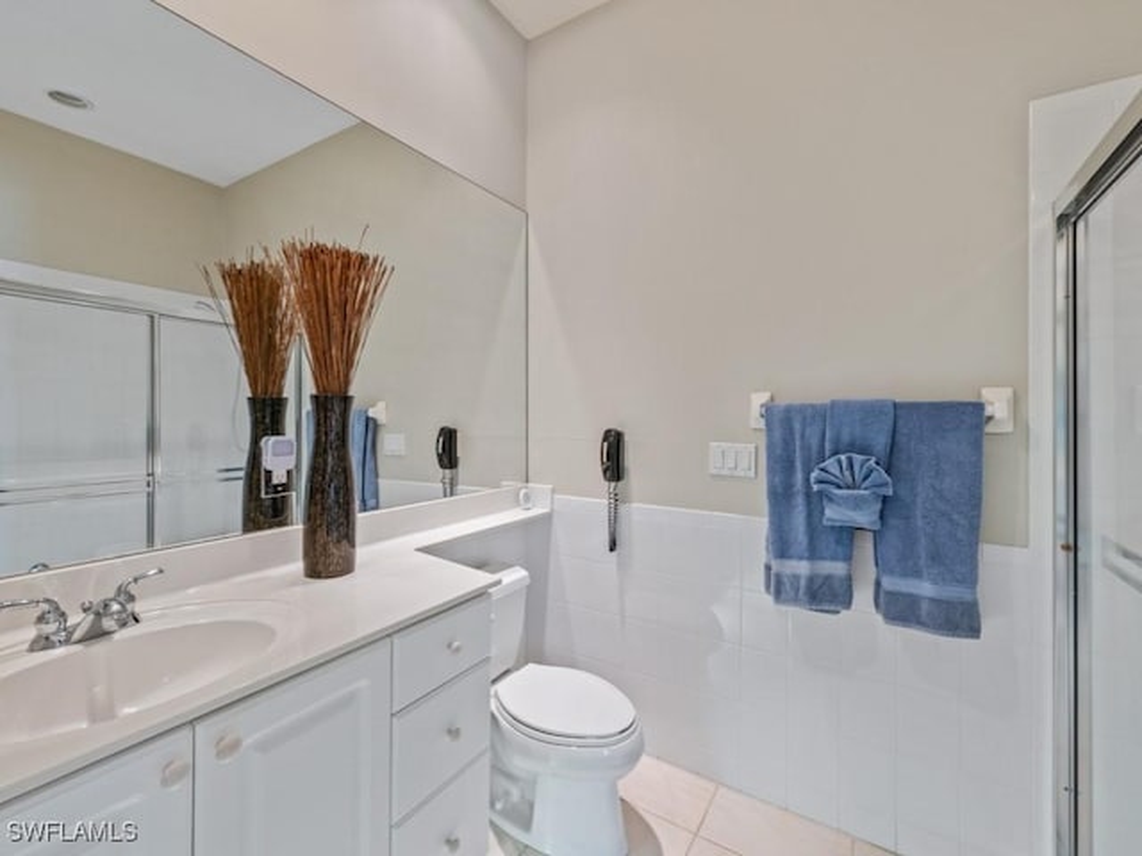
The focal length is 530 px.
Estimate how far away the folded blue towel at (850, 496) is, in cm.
137.6
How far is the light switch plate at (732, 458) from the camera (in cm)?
166.4
